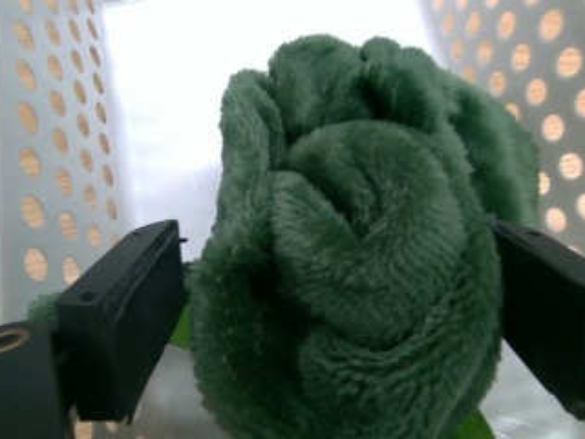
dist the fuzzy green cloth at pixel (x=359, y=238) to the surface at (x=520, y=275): 3.7 centimetres
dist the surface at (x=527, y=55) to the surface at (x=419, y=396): 12.7 centimetres
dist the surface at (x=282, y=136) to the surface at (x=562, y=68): 9.4 centimetres
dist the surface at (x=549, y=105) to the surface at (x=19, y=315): 16.4 centimetres
